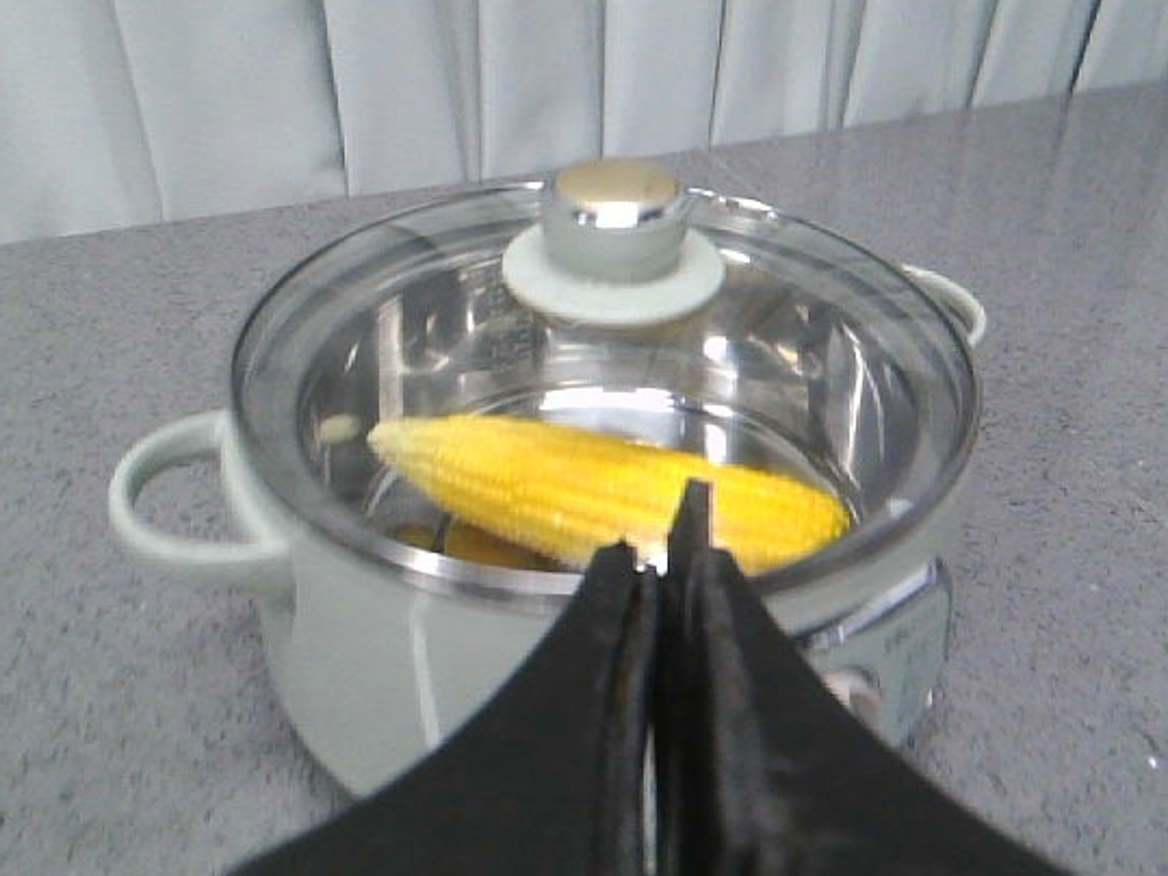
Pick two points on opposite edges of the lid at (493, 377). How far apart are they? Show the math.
True size ~ 23.6 cm
Opposite edges: (232, 386), (968, 362)
Size in pixels = sqrt((968 - 232)**2 + (386 - 362)**2) = 736 px
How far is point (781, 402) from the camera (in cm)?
44.3
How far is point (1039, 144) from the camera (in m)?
0.902
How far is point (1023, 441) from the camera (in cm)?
55.2
